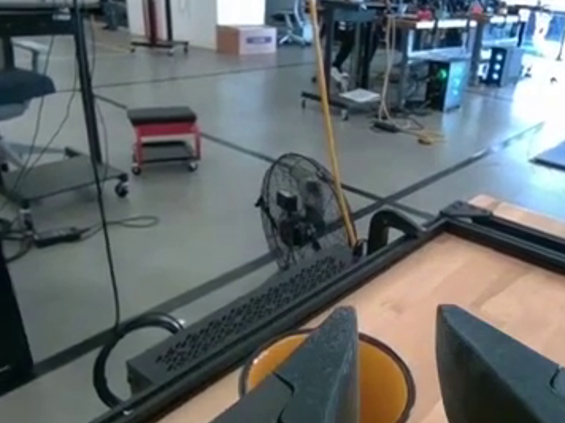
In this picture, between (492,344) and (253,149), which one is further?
(253,149)

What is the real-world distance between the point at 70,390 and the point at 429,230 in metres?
1.407

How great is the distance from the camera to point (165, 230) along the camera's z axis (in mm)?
2654

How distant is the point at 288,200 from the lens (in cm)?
188.9

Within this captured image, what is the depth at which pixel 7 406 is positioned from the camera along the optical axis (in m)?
1.620

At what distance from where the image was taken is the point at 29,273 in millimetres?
2312

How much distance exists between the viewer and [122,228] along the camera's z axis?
266.2 cm

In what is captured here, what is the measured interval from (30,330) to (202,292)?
0.619 metres

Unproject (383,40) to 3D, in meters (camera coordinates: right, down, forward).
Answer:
(1.006, -1.694, 5.063)

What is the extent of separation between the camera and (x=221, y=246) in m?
2.507

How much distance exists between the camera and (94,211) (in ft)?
9.342

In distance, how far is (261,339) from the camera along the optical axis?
501 millimetres

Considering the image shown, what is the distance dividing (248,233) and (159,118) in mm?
1100

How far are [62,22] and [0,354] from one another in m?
1.725

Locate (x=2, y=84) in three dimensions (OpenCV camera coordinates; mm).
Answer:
(-1431, -652, 2858)

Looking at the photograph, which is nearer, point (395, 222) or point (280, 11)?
point (395, 222)

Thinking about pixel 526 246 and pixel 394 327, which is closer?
pixel 394 327
